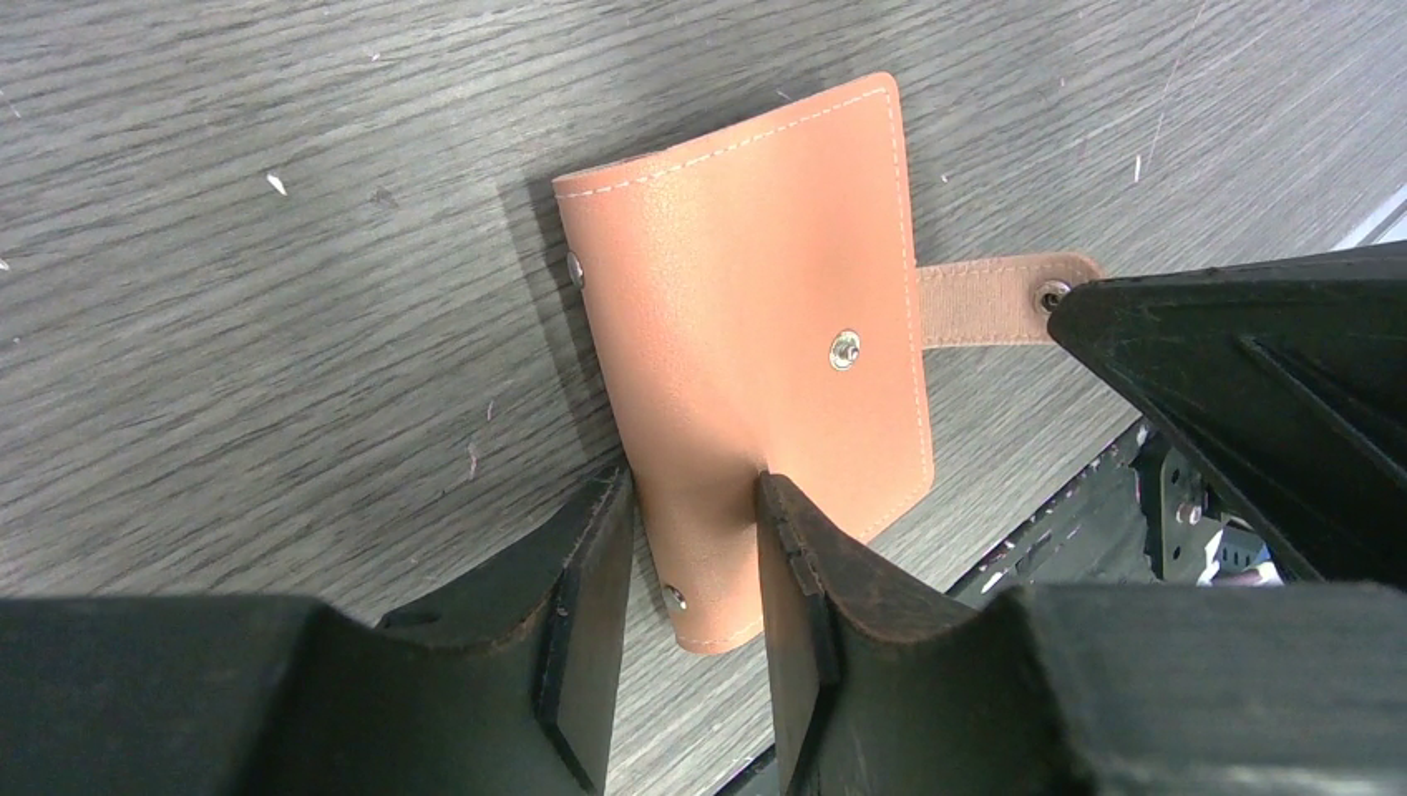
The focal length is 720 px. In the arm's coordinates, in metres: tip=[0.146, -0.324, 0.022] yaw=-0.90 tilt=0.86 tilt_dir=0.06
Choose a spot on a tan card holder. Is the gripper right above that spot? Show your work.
Tan card holder: pixel (769, 314)
Spot straight below the gripper: (687, 488)
Offset right in the image ≈ 0.011 m
Offset up in the image ≈ 0.037 m
Image right, in the arm's axes = (cos(yaw), sin(yaw)) = (cos(-0.90), sin(-0.90)) = (0.622, -0.783)
Image up, in the arm's axes = (-sin(yaw), cos(yaw)) = (0.783, 0.622)
Move = offset right · image right + offset up · image up = 0.011 · (0.622, -0.783) + 0.037 · (0.783, 0.622) = (0.036, 0.014) m
Target = tip + move = (0.146, -0.324) + (0.036, 0.014) = (0.182, -0.310) m
Distance to move = √(0.036² + 0.014²) = 0.039 m
Lined up (within 0.02 m)? 0.039 ≥ 0.02, so no
